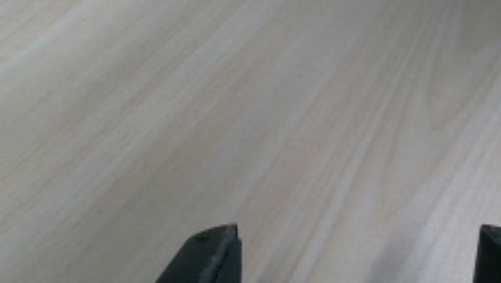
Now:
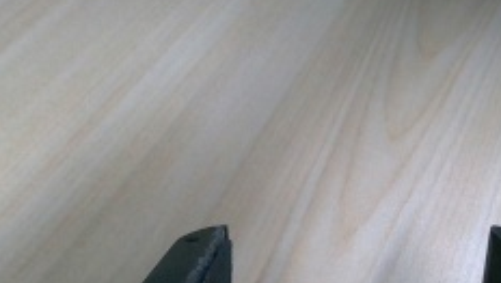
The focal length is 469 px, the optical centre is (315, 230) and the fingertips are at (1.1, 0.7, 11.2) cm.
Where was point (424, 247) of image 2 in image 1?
[461, 234]
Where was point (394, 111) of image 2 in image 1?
[436, 101]
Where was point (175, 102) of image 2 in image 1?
[225, 79]
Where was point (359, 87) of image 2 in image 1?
[403, 75]
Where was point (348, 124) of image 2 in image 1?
[391, 110]
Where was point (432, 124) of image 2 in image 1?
[474, 115]
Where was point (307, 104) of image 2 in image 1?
[352, 89]
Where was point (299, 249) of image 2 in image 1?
[339, 229]
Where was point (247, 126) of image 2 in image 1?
[293, 106]
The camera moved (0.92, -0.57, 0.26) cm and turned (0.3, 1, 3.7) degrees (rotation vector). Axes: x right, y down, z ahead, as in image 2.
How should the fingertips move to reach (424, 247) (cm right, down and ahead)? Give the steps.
Same point in image 1: (461, 234)
Lens distortion: small
Without the rotation = (461, 234) rotated by (-0.3, -1, -3.7) degrees = (452, 227)
Shift in x = 452 - 424 = 28 px
Pixels from centre = 452 - 315 = 137 px
Depth = (focal length * move right - pixels from centre * move ahead) / shift = (469 * 0.92 - 137 * 0.26) / 28 = (431.48 - 35.62) / 28 = 395.86 / 28 = 14.1 cm
Right of the camera = (x - centre x) * depth / focal length = (424 - 315) * 14.1 / 469 = 3.3 cm
Down from the camera = (y - centre y) * depth / focal length = (247 - 230) * 14.1 / 469 = 0.5 cm
From the fingertips = (right, down, depth) - fingertips = (3.3, 0.5, 14.1) - (1.1, 0.7, 11.2) = (2.2, -0.2, 2.9) cm
Would closing now pinch that exact spot? no
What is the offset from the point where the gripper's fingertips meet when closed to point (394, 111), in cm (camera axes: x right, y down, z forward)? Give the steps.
Same point in image 1: (436, 101)
Lens distortion: small
Without the rotation = (436, 101) rotated by (-0.3, -1, -3.7) degrees = (419, 97)
Shift in x = 419 - 394 = 25 px
Pixels from centre = 419 - 315 = 104 px
Depth = (focal length * move right - pixels from centre * move ahead) / shift = (469 * 0.92 - 104 * 0.26) / 25 = (431.48 - 27.04) / 25 = 404.44 / 25 = 16.2 cm
Right of the camera = (x - centre x) * depth / focal length = (394 - 315) * 16.2 / 469 = 2.7 cm
Down from the camera = (y - centre y) * depth / focal length = (111 - 230) * 16.2 / 469 = -4.1 cm
From the fingertips = (right, down, depth) - fingertips = (2.7, -4.1, 16.2) - (1.1, 0.7, 11.2) = (1.6, -4.8, 5.0) cm
Would closing now pinch that exact spot? no
